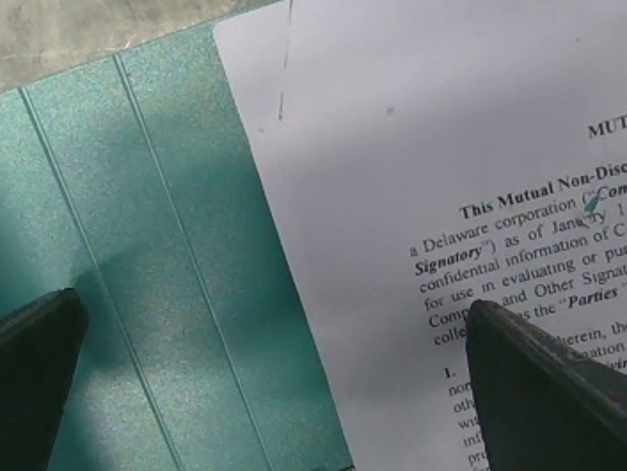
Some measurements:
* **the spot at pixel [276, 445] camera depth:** 15.9 centimeters
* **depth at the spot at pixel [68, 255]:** 14.8 centimeters
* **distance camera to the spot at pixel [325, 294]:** 15.0 centimeters
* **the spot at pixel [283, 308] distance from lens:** 15.1 centimeters
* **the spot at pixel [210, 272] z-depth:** 14.9 centimeters
